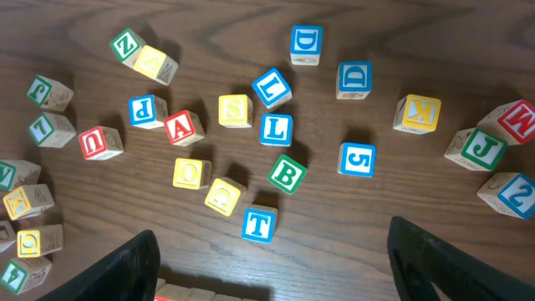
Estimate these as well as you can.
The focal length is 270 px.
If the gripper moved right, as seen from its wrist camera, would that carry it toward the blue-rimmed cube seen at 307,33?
yes
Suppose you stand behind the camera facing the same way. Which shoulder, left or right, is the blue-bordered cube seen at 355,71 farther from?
left
